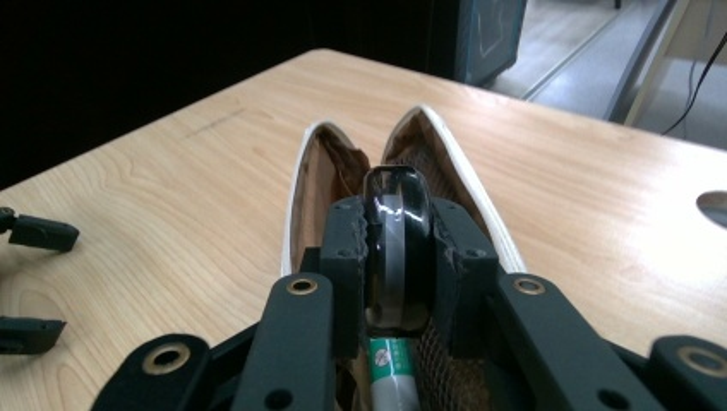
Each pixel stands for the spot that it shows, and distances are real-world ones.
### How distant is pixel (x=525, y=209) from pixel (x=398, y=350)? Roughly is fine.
Straight line: 17 centimeters.

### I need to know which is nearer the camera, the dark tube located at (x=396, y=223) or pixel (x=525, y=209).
The dark tube located at (x=396, y=223).

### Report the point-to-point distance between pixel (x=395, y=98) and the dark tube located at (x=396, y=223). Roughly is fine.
Approximately 40 centimeters.

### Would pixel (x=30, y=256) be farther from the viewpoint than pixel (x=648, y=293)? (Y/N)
Y

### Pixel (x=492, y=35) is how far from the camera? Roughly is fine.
Its depth is about 163 centimeters.

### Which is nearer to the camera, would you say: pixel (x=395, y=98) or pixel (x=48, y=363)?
Pixel (x=48, y=363), by the look of it.

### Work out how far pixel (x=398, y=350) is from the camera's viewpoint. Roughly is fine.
Somewhere near 19 centimeters.

